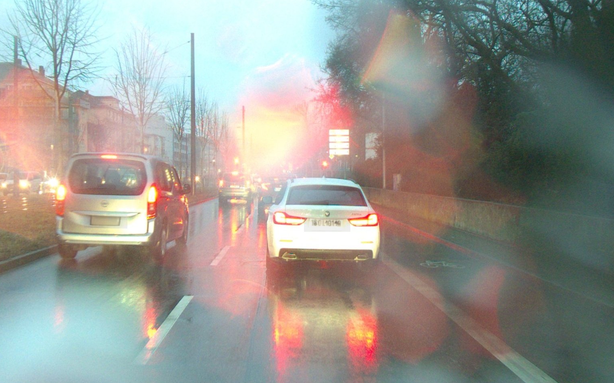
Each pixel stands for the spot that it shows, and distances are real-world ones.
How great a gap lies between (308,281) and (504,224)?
20.7ft

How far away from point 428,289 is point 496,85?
45.3 ft

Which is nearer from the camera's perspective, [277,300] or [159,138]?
[277,300]

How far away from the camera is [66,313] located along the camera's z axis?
10173 mm

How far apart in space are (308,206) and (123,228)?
9.85ft

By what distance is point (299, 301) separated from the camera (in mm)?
9697

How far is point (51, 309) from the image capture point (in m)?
10.1

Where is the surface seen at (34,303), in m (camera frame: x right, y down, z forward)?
(-4.21, 1.65, 10.03)

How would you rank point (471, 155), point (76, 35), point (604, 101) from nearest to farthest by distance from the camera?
point (604, 101) → point (76, 35) → point (471, 155)

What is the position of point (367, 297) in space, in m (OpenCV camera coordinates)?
(0.89, 1.51, 9.73)

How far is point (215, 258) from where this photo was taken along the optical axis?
10.5m

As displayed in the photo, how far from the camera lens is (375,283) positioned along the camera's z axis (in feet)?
32.0

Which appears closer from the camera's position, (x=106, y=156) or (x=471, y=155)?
(x=106, y=156)

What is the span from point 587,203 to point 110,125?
9425 mm

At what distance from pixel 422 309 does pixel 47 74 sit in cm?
1187

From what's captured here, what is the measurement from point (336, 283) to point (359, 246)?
0.63 metres

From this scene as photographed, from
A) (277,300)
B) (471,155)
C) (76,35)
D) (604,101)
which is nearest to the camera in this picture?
(277,300)

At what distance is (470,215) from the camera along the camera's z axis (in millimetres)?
16949

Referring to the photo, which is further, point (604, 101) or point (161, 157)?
point (604, 101)

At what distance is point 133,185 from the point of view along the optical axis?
10.4 m

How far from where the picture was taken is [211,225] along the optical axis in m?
10.3

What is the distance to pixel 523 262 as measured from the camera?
11.3m

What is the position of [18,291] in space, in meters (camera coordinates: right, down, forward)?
(-4.43, 1.46, 9.97)
